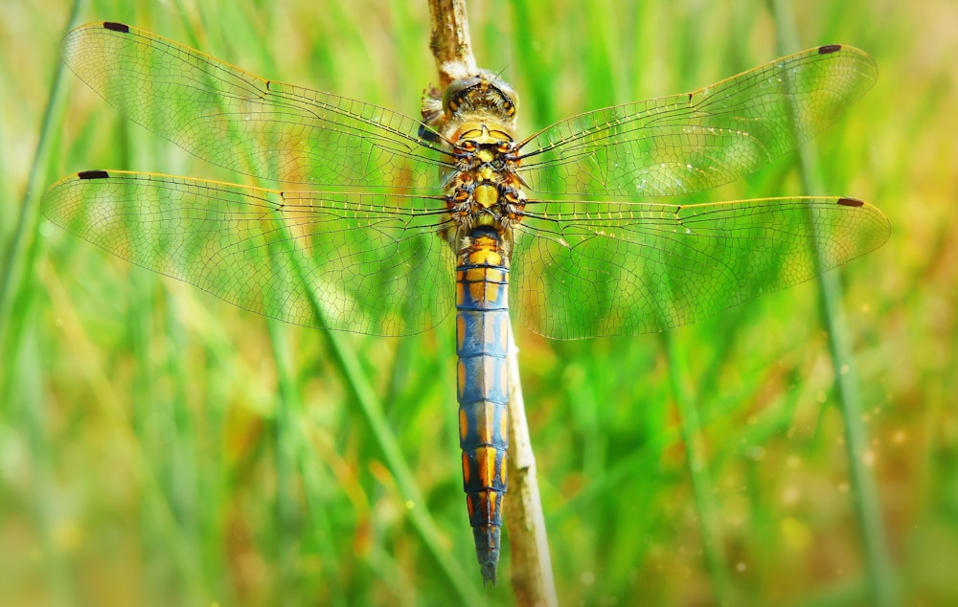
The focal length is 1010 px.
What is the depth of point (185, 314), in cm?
12.3
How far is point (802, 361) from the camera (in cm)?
12.4
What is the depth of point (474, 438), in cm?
8.0
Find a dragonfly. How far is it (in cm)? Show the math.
Location: (467, 212)
Opposite edges: (47, 194), (886, 229)
Span in pixels = √((886 - 47)² + (229 - 194)²) = 840 px
True span ≈ 7.4 cm
Depth = focal length · true span / span in pixels = 1010 · 7.4 / 840 = 8.9 cm
